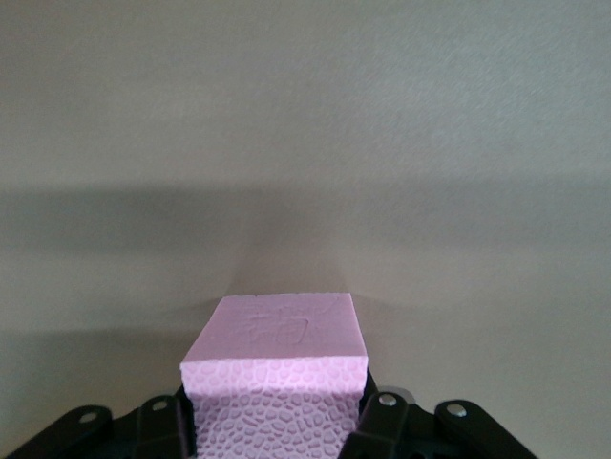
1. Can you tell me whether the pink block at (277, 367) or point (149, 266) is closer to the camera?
the pink block at (277, 367)
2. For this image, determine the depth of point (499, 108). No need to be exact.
157 millimetres
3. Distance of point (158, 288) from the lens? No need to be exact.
173 millimetres
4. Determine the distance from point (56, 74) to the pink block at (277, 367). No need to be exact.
151 millimetres
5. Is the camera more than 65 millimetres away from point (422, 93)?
yes
